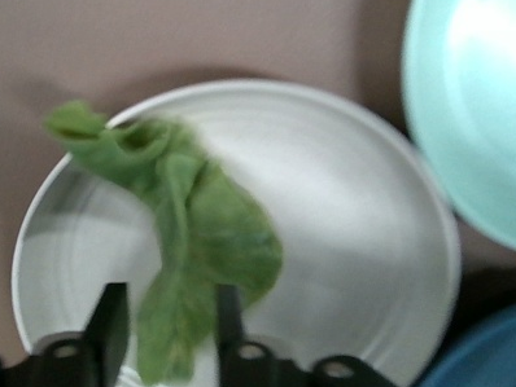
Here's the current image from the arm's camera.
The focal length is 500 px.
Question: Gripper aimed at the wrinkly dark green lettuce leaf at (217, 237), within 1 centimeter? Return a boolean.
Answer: false

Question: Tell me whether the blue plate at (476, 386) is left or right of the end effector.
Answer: right

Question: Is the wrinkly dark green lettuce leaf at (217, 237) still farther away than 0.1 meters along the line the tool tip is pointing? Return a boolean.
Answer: false

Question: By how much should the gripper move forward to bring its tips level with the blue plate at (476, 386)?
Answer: 9 centimeters

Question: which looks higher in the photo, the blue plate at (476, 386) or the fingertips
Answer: the fingertips

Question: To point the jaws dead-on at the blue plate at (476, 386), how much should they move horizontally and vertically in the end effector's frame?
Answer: right 15 centimeters, then down 7 centimeters

